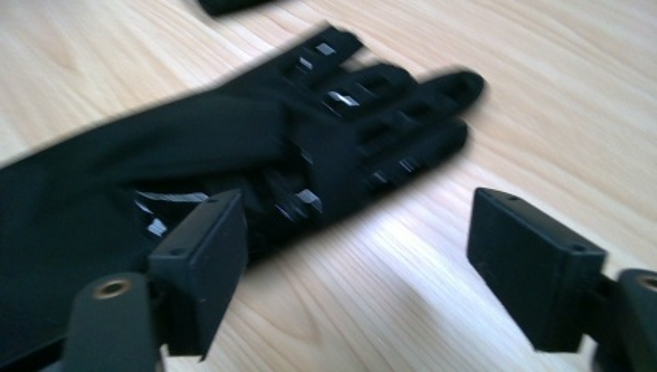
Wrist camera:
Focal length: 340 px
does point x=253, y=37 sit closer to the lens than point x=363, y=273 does No
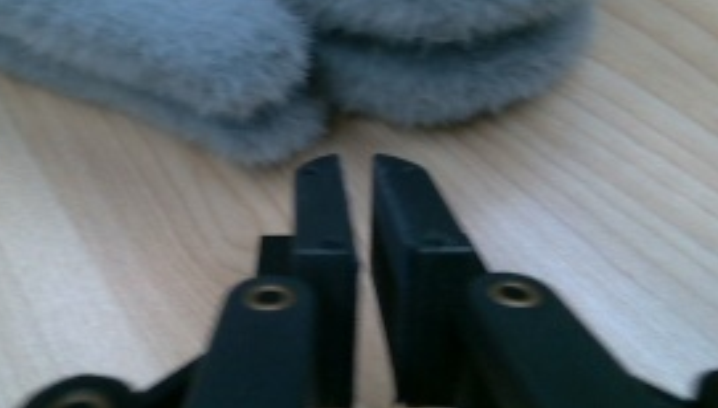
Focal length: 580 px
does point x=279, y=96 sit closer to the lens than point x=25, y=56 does Yes
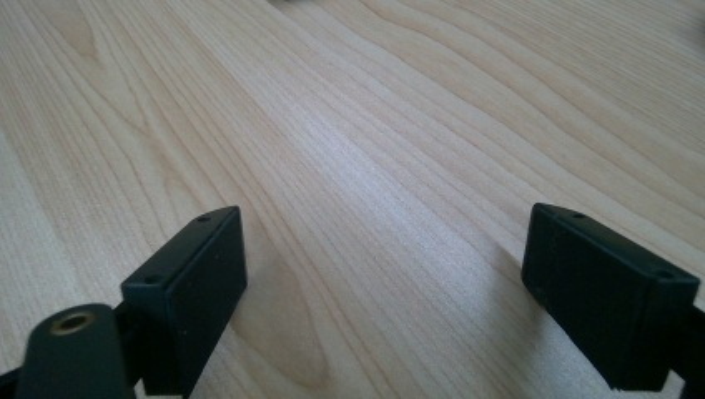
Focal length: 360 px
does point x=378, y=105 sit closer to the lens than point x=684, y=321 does No
